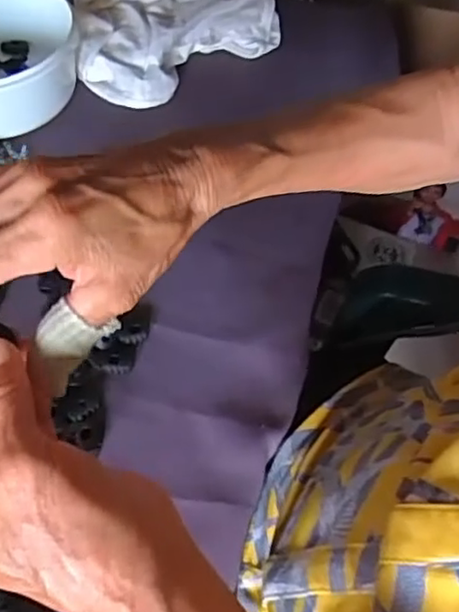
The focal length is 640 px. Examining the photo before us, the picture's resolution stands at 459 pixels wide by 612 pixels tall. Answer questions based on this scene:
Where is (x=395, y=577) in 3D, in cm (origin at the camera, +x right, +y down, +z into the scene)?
(7.2, 11.8, 33.0)

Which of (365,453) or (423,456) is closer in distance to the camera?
(423,456)

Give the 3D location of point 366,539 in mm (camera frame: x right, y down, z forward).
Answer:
(69, 118, 379)

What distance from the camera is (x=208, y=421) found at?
17.36 inches

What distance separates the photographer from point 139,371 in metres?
0.453

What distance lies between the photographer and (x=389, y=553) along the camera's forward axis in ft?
1.085

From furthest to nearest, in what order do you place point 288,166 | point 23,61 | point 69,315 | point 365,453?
1. point 23,61
2. point 365,453
3. point 288,166
4. point 69,315

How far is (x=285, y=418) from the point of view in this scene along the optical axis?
448 mm

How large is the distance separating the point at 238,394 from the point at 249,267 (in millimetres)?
106

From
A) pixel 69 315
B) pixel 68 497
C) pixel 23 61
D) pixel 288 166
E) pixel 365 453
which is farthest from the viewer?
pixel 23 61

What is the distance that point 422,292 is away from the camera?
1.721 feet

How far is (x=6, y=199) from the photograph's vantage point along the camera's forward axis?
246 millimetres

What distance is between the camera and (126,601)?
0.233 metres

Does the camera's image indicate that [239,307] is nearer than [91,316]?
No

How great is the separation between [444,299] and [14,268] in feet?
1.218

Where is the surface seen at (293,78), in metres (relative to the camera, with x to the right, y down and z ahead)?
(0.068, -0.240, 0.654)

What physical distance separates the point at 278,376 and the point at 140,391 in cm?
9.4

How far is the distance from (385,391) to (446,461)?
0.157 m

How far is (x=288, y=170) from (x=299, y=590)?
23.1 centimetres

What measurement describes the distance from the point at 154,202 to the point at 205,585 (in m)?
0.145

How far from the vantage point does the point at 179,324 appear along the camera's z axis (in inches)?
18.67

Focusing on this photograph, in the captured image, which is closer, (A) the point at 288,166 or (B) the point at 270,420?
(A) the point at 288,166

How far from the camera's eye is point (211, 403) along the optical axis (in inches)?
17.63
